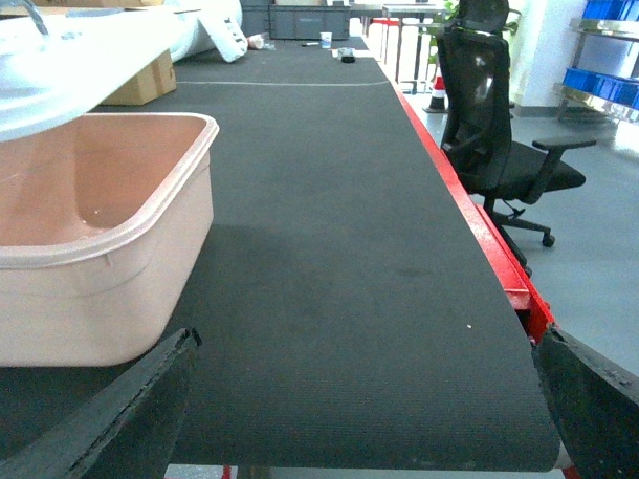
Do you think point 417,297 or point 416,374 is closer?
point 416,374

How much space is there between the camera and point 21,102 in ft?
0.89

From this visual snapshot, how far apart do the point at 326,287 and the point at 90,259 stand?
0.26 meters

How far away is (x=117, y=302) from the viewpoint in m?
0.32

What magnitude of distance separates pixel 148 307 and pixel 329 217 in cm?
32.4

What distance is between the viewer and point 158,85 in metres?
1.29

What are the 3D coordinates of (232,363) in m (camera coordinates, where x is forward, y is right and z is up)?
(0.378, -0.079, -0.112)

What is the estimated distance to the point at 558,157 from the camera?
1579 millimetres

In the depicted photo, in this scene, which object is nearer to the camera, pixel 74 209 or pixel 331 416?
pixel 331 416

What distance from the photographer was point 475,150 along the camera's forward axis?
1.70 meters

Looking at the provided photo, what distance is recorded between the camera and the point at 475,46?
147.6cm

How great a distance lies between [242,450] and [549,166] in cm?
165.1

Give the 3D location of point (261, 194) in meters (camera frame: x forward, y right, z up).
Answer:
(0.691, -0.096, 0.074)

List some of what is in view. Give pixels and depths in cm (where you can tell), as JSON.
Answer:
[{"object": "brown cardboard carton", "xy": [141, 80]}, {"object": "black office chair", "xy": [497, 143], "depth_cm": 161.1}, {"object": "box", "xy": [111, 289], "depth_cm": 30.8}]

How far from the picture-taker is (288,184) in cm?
72.2

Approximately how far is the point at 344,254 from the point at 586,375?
1.482 feet

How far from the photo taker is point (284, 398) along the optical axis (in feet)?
1.15

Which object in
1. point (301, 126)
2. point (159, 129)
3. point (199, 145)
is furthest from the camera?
point (301, 126)
